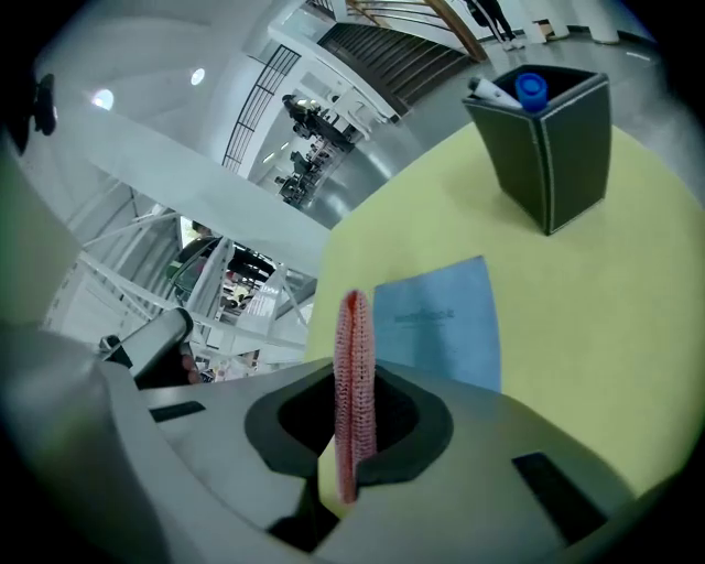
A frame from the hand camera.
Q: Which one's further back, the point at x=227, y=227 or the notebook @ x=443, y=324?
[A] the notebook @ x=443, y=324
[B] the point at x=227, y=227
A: B
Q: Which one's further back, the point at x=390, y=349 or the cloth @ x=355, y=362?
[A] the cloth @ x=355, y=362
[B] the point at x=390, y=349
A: B
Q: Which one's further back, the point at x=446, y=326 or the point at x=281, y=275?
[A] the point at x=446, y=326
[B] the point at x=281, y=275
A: B
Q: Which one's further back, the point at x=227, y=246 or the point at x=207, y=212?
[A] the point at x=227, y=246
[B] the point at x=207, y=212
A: A
